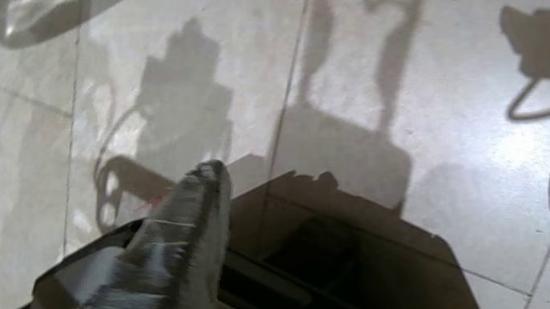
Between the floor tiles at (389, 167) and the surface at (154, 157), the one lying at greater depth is the surface at (154, 157).
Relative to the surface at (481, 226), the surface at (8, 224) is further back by 15.3 inches.
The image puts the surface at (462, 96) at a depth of 20.6 inches.
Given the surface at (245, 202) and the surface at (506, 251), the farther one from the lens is the surface at (245, 202).
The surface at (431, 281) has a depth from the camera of 22.3 inches.
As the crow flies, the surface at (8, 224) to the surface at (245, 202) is 18.6 inches.
